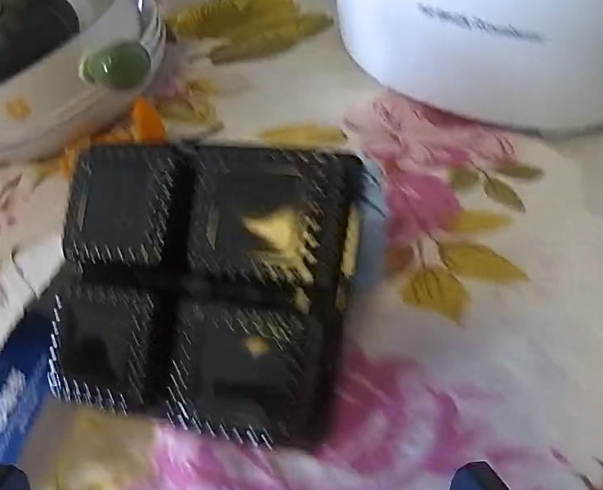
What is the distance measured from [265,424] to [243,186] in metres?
0.08

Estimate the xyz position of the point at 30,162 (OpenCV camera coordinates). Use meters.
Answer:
(-0.192, -0.066, 0.323)

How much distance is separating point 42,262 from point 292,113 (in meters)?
0.18

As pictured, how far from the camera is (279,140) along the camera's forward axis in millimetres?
295

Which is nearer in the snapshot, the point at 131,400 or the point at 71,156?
the point at 131,400

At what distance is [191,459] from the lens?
184mm

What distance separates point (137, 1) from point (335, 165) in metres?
0.26

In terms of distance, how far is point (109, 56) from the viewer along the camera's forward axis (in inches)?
9.92

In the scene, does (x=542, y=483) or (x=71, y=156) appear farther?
(x=71, y=156)

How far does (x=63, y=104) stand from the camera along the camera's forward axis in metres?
0.28

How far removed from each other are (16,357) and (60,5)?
24.2cm

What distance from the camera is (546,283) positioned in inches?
8.55

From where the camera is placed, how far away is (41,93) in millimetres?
271

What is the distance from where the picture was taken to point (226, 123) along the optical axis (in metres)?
0.31

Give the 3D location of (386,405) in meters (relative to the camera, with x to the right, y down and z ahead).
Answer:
(0.035, 0.062, 0.190)

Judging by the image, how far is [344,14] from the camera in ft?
0.99

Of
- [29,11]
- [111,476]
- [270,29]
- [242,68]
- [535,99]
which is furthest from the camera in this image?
[270,29]

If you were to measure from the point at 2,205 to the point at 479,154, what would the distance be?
30.5 centimetres

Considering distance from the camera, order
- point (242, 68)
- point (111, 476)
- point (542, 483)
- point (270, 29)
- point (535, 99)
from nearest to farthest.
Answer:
point (542, 483) → point (111, 476) → point (535, 99) → point (242, 68) → point (270, 29)

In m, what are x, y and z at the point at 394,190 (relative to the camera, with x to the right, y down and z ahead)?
(0.049, -0.029, 0.261)

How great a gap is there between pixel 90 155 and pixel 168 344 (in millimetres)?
79

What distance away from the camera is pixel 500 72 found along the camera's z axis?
24.4 cm

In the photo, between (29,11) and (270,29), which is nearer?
(29,11)
